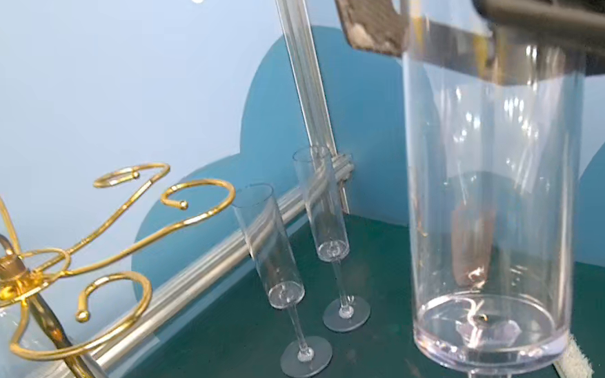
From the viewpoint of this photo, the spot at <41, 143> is 610mm away.
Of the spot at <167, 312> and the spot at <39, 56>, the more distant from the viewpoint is the spot at <167, 312>.
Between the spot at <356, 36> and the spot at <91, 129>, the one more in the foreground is the spot at <356, 36>.
